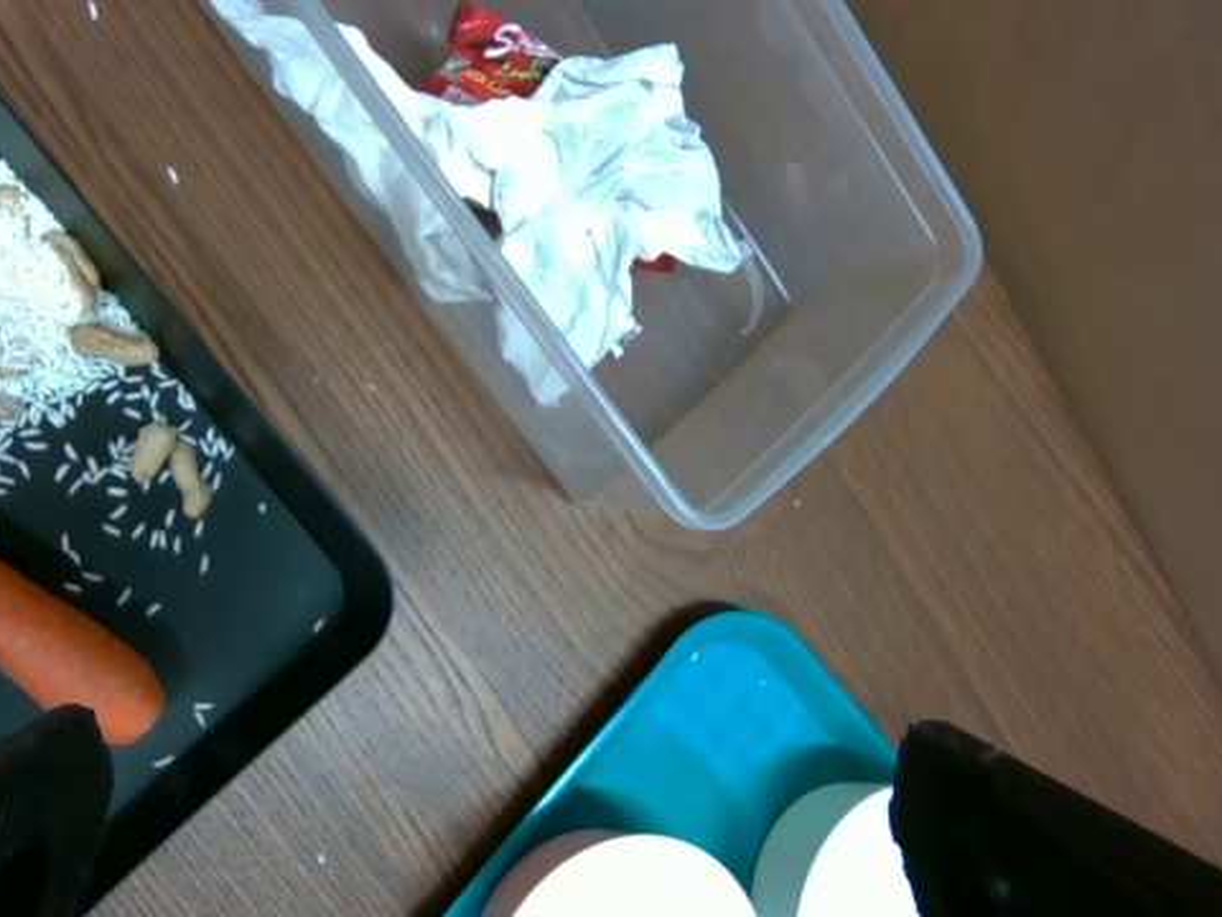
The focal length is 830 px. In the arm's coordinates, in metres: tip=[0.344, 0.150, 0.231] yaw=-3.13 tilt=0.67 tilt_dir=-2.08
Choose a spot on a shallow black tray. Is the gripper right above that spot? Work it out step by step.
Shallow black tray: at (286, 635)
Spot straight below the gripper: (267, 613)
Gap right in the picture ≈ 0.007 m
Gap up in the picture ≈ -0.009 m
Picture right, in the arm's axes = (cos(yaw), sin(yaw)) = (cos(-3.13), sin(-3.13)) = (-1.000, -0.012)
Picture up, in the arm's axes = (-sin(yaw), cos(yaw)) = (0.012, -1.000)
Move = gap right × picture right + gap up × picture up = 0.007 × (-1.000, -0.012) + (-0.009) × (0.012, -1.000) = (-0.007, 0.009) m
Target = tip + move = (0.344, 0.150) + (-0.007, 0.009) = (0.337, 0.159) m
Distance to move = √((-0.007)² + 0.009²) = 0.011 m
Lined up (within 0.02 m)? 0.011 < 0.02, so yes
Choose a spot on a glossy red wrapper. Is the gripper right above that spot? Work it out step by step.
Glossy red wrapper: at (502, 39)
Spot straight below the gripper: (267, 613)
Gap right in the picture ≈ 0.073 m
Gap up in the picture ≈ 0.223 m
Picture right, in the arm's axes = (cos(yaw), sin(yaw)) = (cos(-3.13), sin(-3.13)) = (-1.000, -0.012)
Picture up, in the arm's axes = (-sin(yaw), cos(yaw)) = (0.012, -1.000)
Move = gap right × picture right + gap up × picture up = 0.073 × (-1.000, -0.012) + 0.223 × (0.012, -1.000) = (-0.070, -0.224) m
Target = tip + move = (0.344, 0.150) + (-0.070, -0.224) = (0.274, -0.074) m
Distance to move = √((-0.070)² + (-0.224)²) = 0.235 m
Lined up (within 0.02 m)? 0.235 ≥ 0.02, so no
